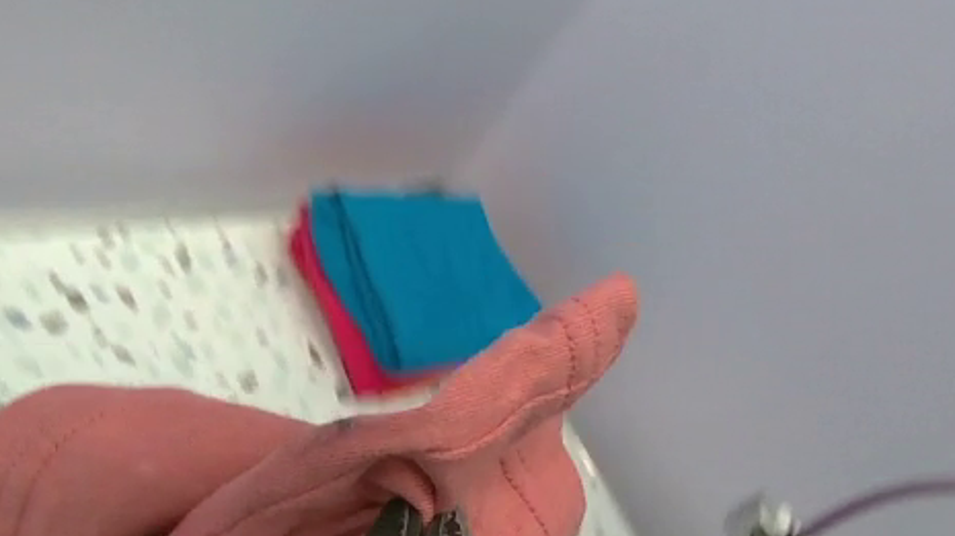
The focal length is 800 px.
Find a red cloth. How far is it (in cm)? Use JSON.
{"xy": [366, 376], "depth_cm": 75.0}
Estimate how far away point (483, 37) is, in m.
0.807
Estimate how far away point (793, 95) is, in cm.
72.7
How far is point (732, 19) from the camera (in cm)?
75.0
